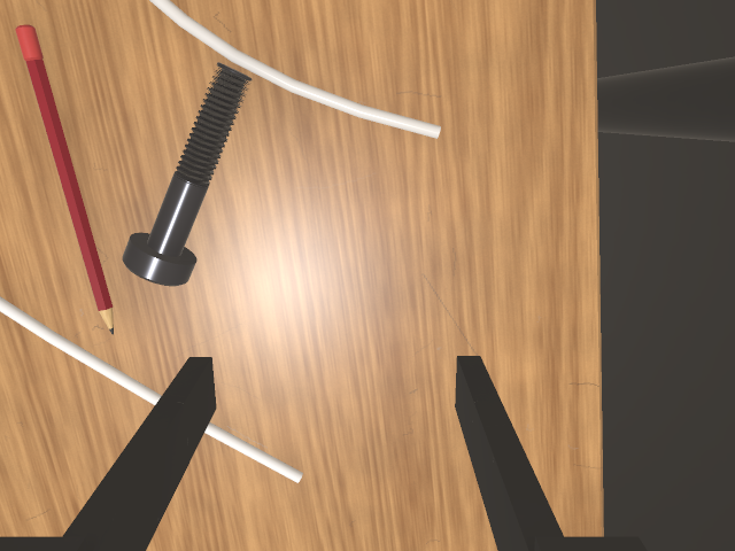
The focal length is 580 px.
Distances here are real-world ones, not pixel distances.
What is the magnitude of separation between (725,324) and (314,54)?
1302 millimetres

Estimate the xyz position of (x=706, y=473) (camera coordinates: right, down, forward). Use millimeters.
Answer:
(784, 458, 1366)

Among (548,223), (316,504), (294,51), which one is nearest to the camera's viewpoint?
(294,51)

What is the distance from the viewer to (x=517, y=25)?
25.1 centimetres

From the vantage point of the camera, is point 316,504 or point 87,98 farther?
point 316,504

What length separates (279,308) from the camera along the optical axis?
284 mm

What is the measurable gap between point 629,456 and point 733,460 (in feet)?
0.778

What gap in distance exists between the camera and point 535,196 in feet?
0.886

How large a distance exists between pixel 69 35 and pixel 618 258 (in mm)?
1178

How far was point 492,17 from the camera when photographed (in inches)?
9.83

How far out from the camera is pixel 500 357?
29.1 cm

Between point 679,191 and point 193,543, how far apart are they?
1.178 meters

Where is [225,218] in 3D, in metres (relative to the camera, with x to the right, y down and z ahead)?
(-0.067, -0.027, 0.272)

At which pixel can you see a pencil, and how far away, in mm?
(66,169), 258 mm

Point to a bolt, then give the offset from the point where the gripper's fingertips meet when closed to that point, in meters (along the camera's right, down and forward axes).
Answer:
(187,187), offset (-0.066, -0.069, 0.069)

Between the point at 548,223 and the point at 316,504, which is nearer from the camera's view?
the point at 548,223

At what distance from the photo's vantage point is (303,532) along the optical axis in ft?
1.044

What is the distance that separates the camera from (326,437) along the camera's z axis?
30.3 centimetres

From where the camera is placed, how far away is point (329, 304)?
284 mm
